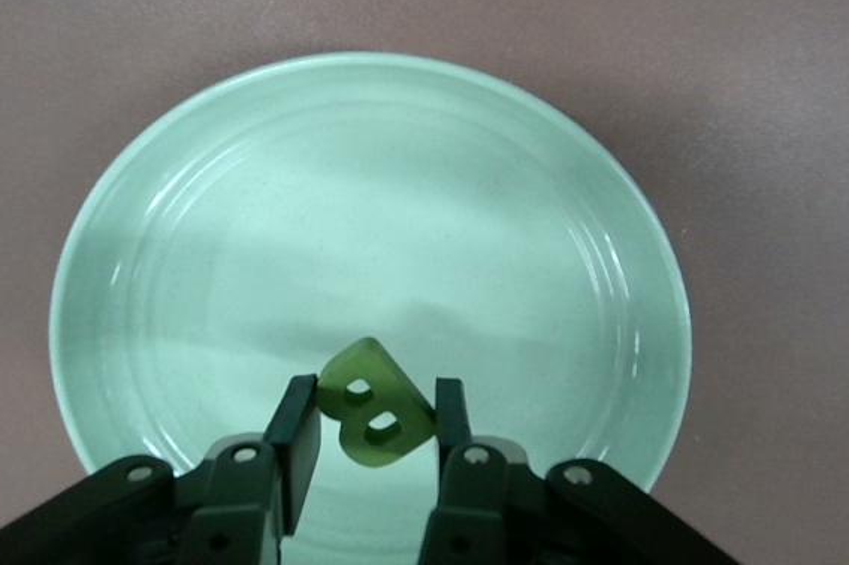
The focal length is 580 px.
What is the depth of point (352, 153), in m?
0.185
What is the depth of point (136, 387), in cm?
20.1
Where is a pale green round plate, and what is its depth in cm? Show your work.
Position in the image: (332, 199)
Opposite edges: (62, 256), (679, 274)
Size in the image = √((679 - 62)² + (274 - 256)²) = 617 px
Physical size ≈ 18.2 cm
Distance = focal length × physical size / size in the image = 580 × 18.2 / 617 = 17.1 cm
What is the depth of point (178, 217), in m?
0.188
